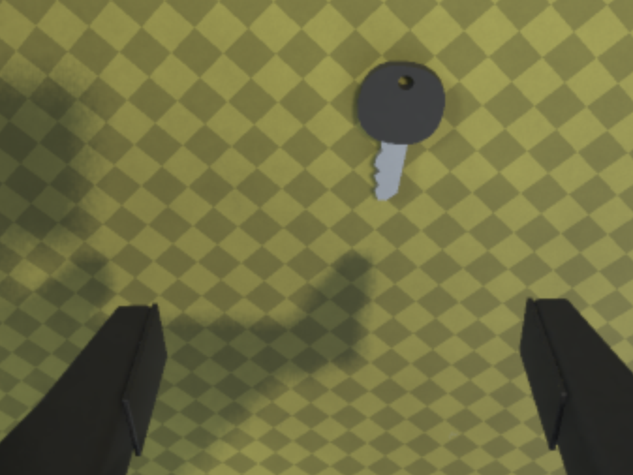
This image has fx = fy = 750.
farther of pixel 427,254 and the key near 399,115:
Pixel 427,254
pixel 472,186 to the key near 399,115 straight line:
1.3 in
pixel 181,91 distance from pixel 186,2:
0.9 in
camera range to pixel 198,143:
8.0 in
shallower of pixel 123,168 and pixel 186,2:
Pixel 186,2
